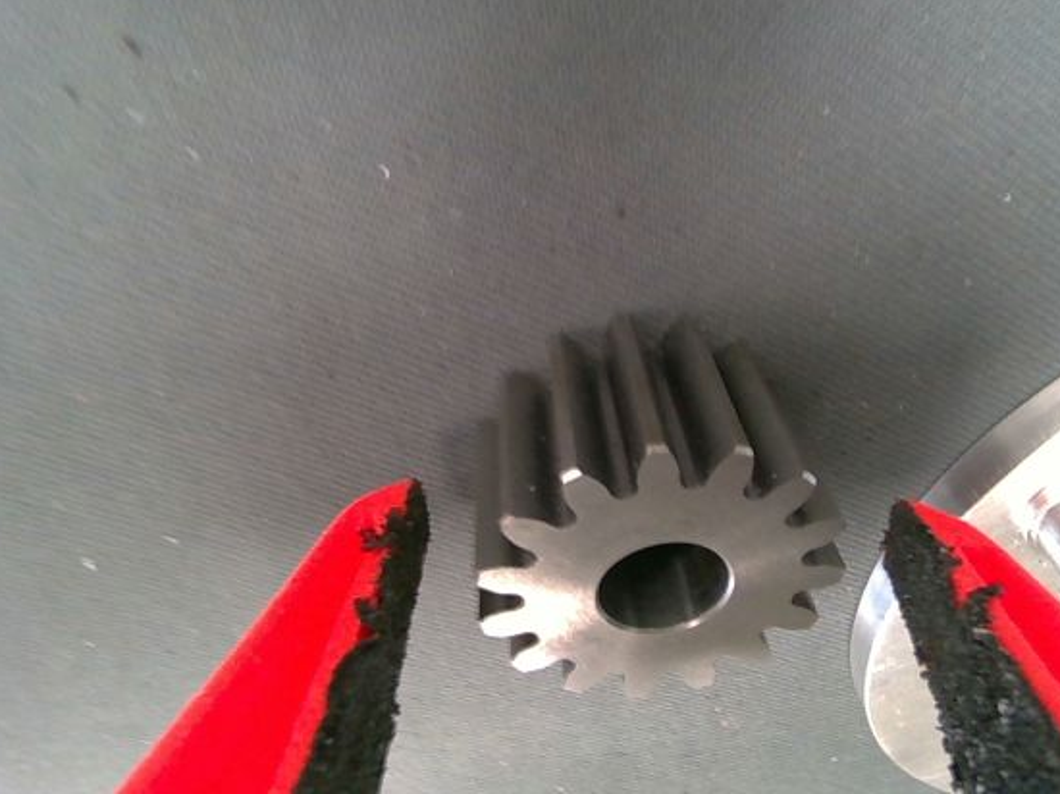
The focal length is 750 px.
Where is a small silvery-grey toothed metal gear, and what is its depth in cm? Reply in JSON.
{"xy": [660, 529], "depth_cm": 7.8}
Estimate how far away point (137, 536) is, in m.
0.104
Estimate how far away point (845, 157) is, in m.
0.085
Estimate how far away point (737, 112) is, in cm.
8.0
